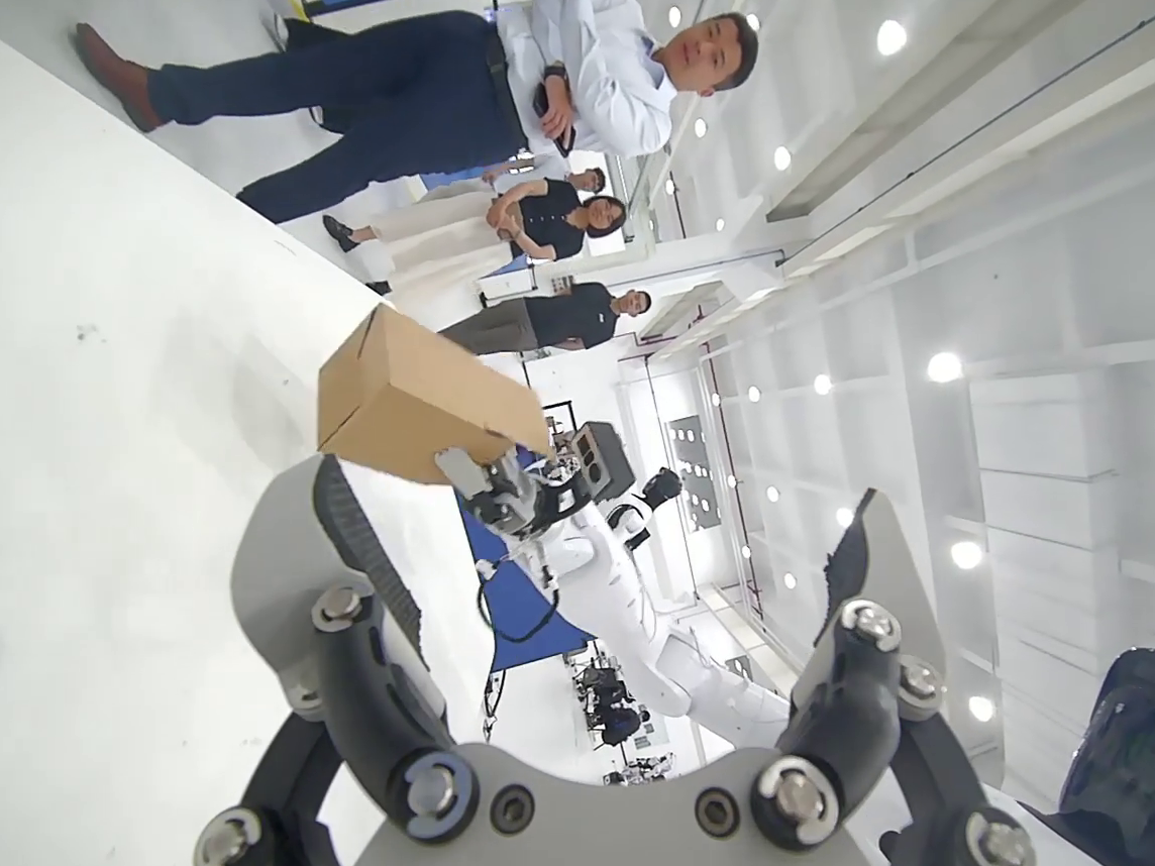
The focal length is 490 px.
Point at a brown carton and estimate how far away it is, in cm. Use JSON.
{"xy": [402, 394], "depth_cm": 31.3}
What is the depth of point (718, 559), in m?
7.691
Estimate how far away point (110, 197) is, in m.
0.232
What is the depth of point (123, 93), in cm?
108.7
